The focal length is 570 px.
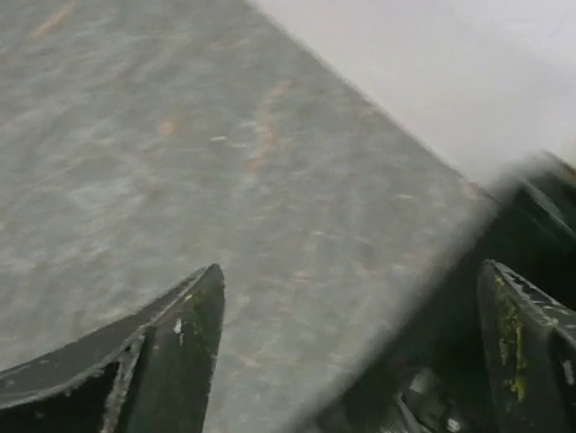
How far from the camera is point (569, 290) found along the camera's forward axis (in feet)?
0.470

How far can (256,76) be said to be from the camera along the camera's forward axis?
0.723 m

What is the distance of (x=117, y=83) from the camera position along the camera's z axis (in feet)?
2.083

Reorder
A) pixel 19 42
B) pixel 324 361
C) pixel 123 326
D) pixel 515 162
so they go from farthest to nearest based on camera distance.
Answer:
pixel 515 162 > pixel 19 42 > pixel 324 361 > pixel 123 326

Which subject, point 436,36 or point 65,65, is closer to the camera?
point 65,65

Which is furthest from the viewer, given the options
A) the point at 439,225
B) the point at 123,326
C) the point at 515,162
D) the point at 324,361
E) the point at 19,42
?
the point at 515,162

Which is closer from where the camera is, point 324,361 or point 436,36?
point 324,361

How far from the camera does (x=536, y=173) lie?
0.142 m

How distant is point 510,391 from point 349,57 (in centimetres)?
73.4

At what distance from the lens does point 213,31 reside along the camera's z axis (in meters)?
0.741

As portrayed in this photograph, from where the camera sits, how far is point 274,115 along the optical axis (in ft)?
2.281

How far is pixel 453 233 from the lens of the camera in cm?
69.3

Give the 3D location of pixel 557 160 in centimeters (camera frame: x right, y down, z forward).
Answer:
(7.7, -1.6, 15.4)

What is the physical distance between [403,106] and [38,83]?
0.455 metres

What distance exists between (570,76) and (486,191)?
0.657ft

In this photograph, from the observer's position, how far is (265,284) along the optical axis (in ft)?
1.840

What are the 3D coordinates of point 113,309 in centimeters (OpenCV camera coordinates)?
(-14.4, 7.7, 49.7)

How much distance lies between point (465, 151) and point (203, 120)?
0.373 meters

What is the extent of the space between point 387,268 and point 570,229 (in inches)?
19.56

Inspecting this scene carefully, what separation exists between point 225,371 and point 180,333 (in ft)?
1.304

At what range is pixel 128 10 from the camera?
703 millimetres

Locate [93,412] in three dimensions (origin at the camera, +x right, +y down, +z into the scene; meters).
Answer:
(-0.027, 0.027, 0.083)
